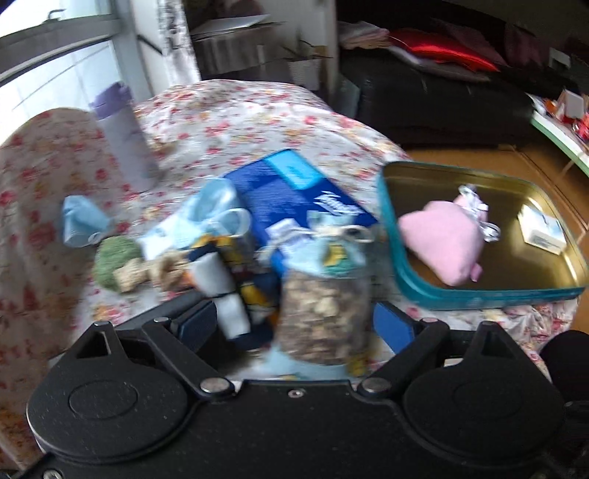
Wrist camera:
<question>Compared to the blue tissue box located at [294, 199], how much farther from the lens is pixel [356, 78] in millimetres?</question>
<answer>Looks like 688 millimeters.</answer>
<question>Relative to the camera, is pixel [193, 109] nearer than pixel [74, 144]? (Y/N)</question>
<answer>N</answer>
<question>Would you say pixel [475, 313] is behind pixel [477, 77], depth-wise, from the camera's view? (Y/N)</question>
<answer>N</answer>
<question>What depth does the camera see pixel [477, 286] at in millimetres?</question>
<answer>239 millimeters, roughly.</answer>
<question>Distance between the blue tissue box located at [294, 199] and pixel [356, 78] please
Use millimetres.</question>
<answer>946 millimeters</answer>
